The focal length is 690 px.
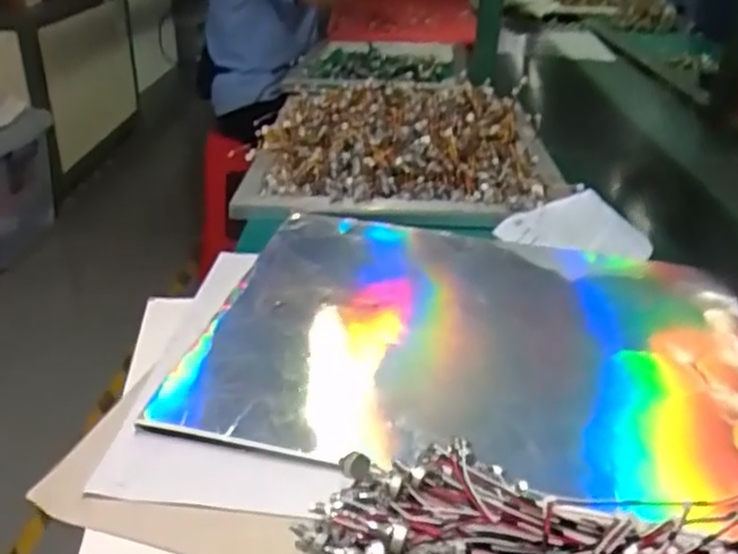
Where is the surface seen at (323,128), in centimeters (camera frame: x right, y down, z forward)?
(-6.2, -20.2, 93.1)

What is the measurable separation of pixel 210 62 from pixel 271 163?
87.6 cm

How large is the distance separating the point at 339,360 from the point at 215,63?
124.1 centimetres

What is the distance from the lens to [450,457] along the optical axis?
0.41 meters

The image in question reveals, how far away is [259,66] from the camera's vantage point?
1.66 meters

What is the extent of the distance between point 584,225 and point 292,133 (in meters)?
0.44

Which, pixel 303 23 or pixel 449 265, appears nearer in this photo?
pixel 449 265

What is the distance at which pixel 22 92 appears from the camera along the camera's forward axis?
2.10 m

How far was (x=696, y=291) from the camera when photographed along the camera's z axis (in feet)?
2.22

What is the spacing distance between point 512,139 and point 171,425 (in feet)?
2.11

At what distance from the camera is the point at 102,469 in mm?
443

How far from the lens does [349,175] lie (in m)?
0.83

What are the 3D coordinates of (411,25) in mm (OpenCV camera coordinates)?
(100, -590, 1615)

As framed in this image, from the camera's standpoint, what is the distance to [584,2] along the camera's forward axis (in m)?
2.12

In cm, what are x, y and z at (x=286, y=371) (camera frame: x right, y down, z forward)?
(-6.6, 7.6, 54.7)

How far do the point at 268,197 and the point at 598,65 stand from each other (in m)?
1.23

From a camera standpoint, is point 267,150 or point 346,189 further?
point 267,150

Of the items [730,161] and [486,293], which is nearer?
[486,293]

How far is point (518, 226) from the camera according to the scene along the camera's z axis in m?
0.77

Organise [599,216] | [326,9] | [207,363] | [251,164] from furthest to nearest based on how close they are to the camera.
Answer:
[326,9], [251,164], [599,216], [207,363]

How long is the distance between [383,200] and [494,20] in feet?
1.67

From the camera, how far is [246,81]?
66.96 inches

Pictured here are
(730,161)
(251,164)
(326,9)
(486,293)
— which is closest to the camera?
(486,293)
